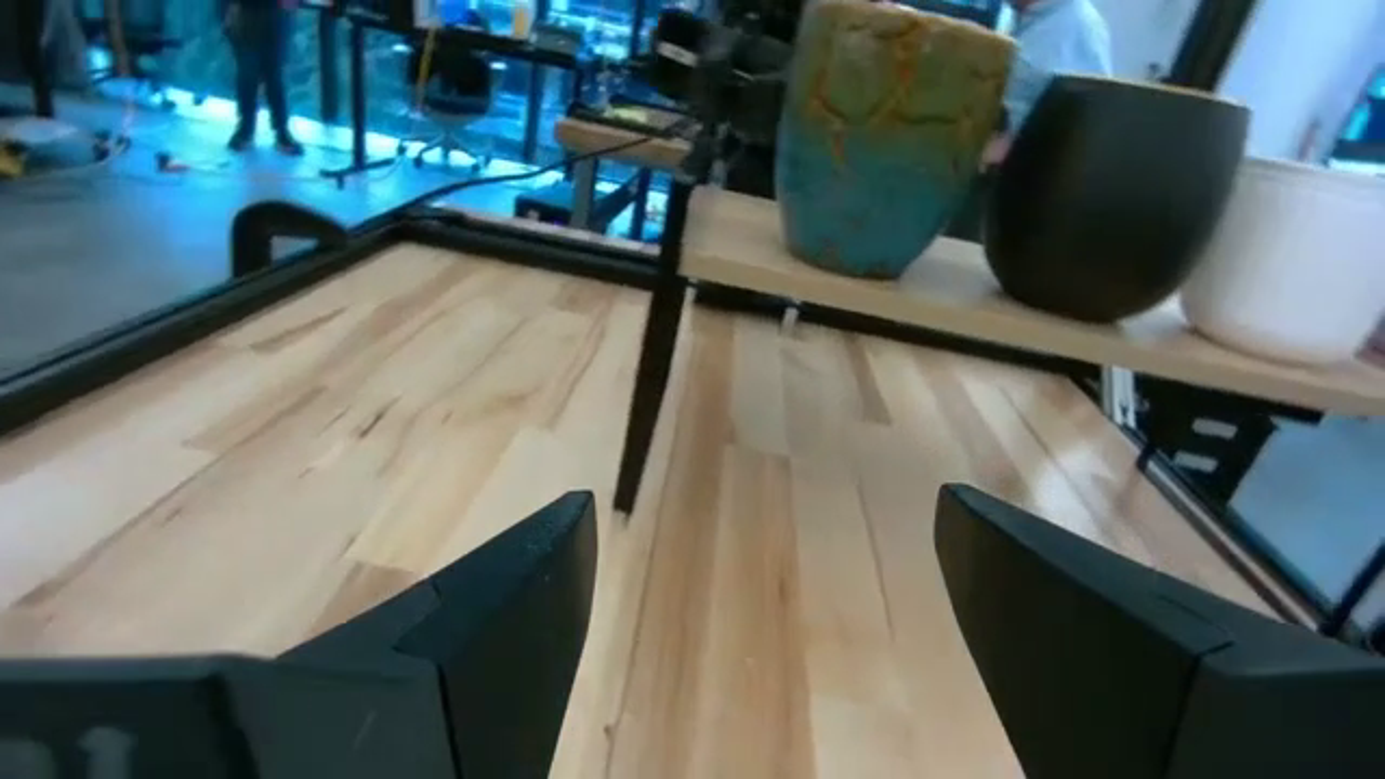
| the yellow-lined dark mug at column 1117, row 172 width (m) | 0.102 |
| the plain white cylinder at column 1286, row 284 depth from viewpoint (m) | 0.348 |
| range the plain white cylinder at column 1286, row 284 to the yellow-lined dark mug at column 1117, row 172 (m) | 0.116 |
